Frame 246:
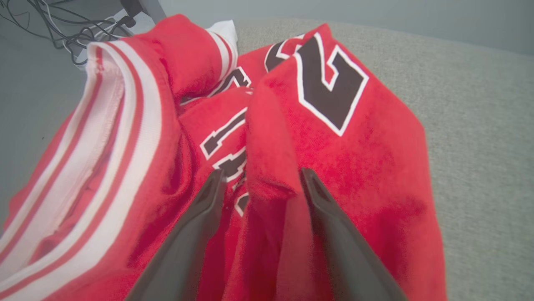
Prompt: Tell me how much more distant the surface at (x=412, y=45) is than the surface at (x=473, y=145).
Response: roughly 4.2 centimeters

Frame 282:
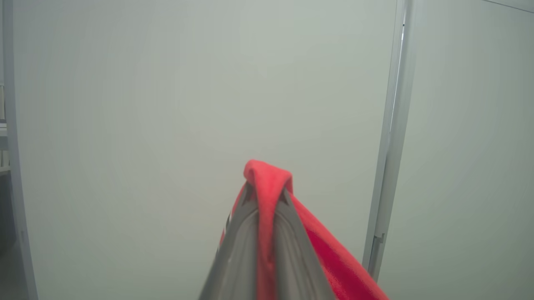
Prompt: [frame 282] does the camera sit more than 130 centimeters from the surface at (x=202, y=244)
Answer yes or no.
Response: no

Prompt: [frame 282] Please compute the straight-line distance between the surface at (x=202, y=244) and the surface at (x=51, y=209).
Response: roughly 38.3 centimeters

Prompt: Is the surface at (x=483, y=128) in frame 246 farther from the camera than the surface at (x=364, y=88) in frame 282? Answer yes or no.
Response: no

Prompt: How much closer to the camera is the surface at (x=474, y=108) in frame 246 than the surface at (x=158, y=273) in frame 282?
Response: 39.5 centimeters

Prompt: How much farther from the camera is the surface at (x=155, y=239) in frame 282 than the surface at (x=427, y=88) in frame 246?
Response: 37.4 centimeters

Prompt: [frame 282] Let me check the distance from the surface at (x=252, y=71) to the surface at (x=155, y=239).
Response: roughly 50.2 centimeters

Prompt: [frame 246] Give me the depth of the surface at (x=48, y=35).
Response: roughly 85.4 centimeters

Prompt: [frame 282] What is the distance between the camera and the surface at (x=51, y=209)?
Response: roughly 48.2 centimeters

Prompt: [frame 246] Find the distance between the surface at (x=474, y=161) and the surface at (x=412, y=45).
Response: roughly 11.4 centimeters

